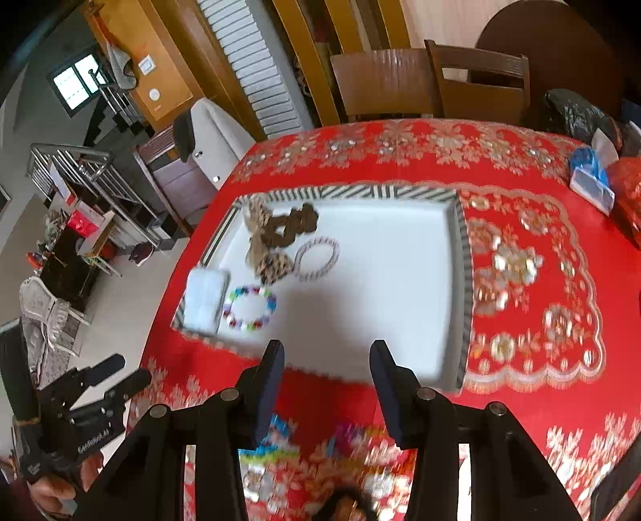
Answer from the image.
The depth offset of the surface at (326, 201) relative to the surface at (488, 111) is -22 cm.
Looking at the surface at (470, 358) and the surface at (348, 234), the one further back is the surface at (348, 234).
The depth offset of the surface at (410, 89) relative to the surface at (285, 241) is 31 cm.
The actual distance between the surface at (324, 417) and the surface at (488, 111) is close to 98 cm.
